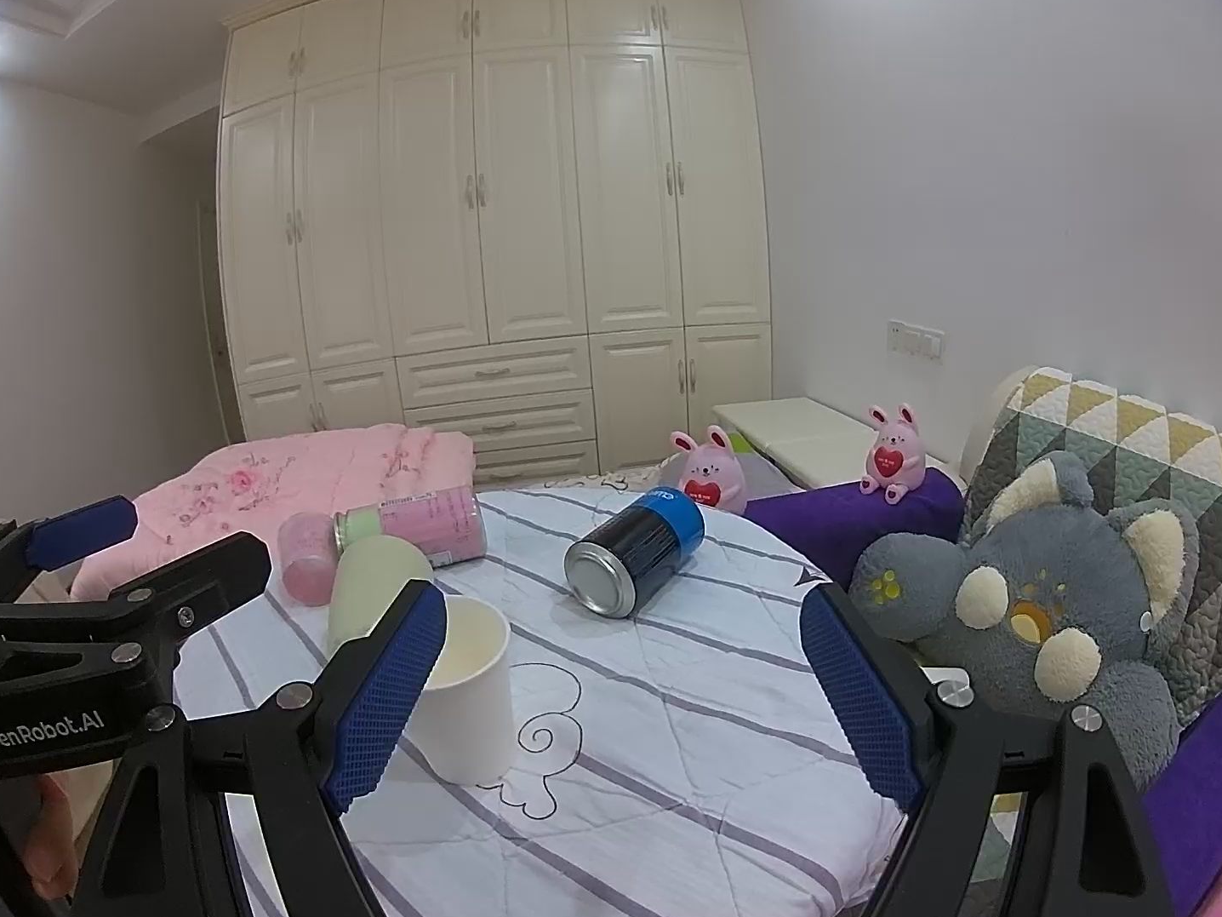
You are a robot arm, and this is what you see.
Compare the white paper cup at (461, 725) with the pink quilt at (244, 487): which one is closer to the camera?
the white paper cup
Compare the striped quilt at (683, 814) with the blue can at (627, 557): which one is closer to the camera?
the striped quilt
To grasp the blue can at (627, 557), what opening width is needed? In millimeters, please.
63 mm
